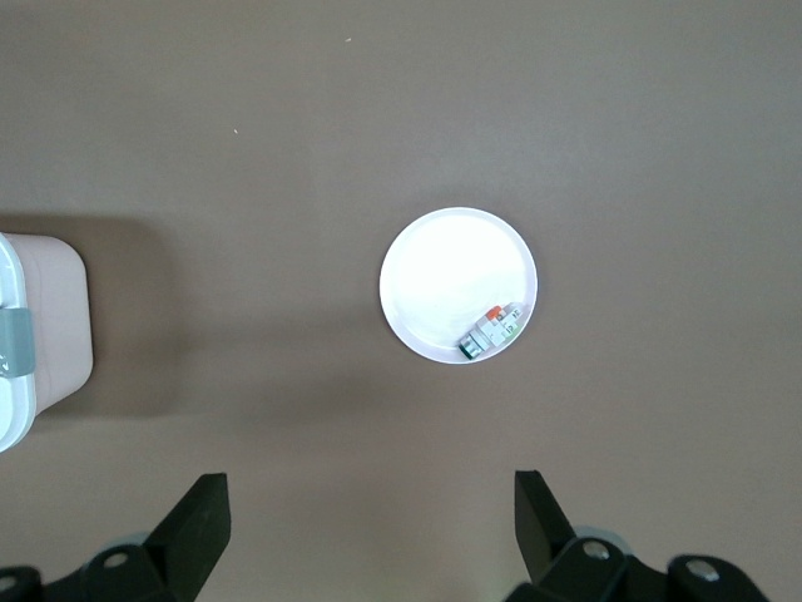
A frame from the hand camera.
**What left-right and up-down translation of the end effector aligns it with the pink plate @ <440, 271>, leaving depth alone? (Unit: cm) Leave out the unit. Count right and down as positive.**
[5.8, -4.9]

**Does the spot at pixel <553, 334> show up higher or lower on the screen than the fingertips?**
higher

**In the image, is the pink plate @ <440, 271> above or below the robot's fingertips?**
above

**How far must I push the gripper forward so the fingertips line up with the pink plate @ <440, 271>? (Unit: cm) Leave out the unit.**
42.3

